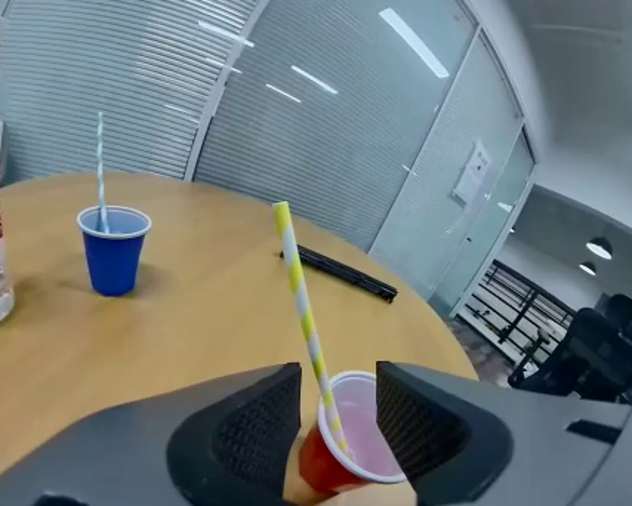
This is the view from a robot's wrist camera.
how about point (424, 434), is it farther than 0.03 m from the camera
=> Yes.
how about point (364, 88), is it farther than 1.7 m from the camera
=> No.
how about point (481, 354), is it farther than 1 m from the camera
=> Yes.
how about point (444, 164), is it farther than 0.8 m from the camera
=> Yes.
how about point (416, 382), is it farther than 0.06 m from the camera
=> Yes.
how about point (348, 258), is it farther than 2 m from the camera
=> No.
